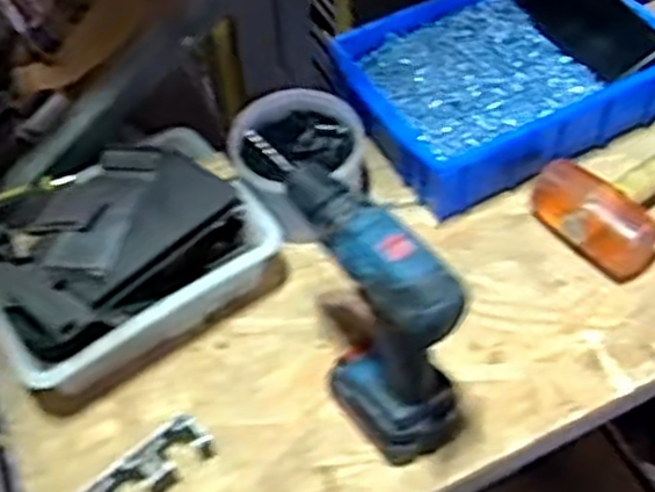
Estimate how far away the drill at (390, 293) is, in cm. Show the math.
Endpoints: (315, 158), (422, 456)
Real span ≈ 23.5 cm
Span in pixels = √((422 - 315)² + (456 - 158)²) = 317 px
Focal length ≈ 920 px
Depth = focal length · real span / span in pixels = 920 · 23.5 / 317 = 68.2 cm
